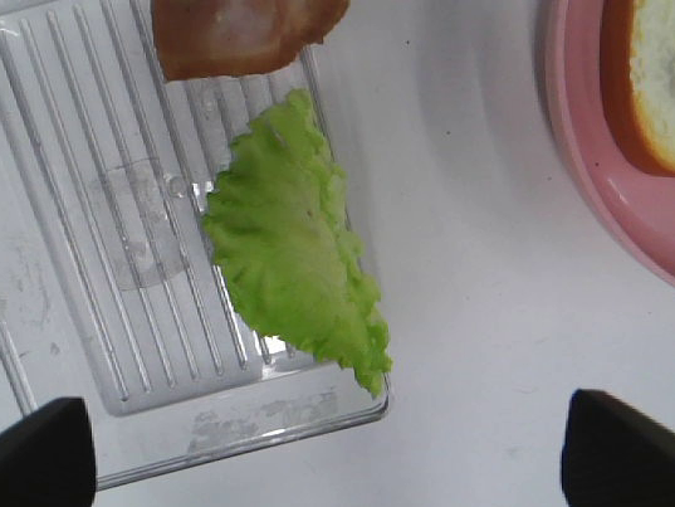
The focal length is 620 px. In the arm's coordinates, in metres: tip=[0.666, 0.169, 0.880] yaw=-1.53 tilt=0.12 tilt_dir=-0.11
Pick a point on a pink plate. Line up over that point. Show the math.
Pink plate: at (673, 223)
Spot straight below the gripper: (316, 271)
Error right in the picture ≈ 0.150 m
Error up in the picture ≈ 0.020 m
Picture right, in the arm's axes = (cos(yaw), sin(yaw)) = (cos(-1.53), sin(-1.53)) = (0.041, -0.999)
Picture up, in the arm's axes = (-sin(yaw), cos(yaw)) = (0.999, 0.041)
Move = error right * picture right + error up * picture up = 0.150 * (0.041, -0.999) + 0.020 * (0.999, 0.041) = (0.026, -0.149) m
Target = tip + move = (0.666, 0.169) + (0.026, -0.149) = (0.692, 0.020) m
Length of the move = sqrt(0.026^2 + (-0.149)^2) = 0.151 m
Lined up before the move (within 0.02 m)? 0.151 >= 0.02, so no
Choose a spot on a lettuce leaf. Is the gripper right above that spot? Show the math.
Lettuce leaf: at (287, 252)
Spot straight below the gripper: (316, 271)
Error right in the picture ≈ -0.013 m
Error up in the picture ≈ 0.007 m
Picture right, in the arm's axes = (cos(yaw), sin(yaw)) = (cos(-1.53), sin(-1.53)) = (0.041, -0.999)
Picture up, in the arm's axes = (-sin(yaw), cos(yaw)) = (0.999, 0.041)
Move = error right * picture right + error up * picture up = -0.013 * (0.041, -0.999) + 0.007 * (0.999, 0.041) = (0.006, 0.013) m
Target = tip + move = (0.666, 0.169) + (0.006, 0.013) = (0.672, 0.182) m
Length of the move = sqrt(0.006^2 + 0.013^2) = 0.014 m
Lined up (within 0.02 m)? 0.014 < 0.02, so yes
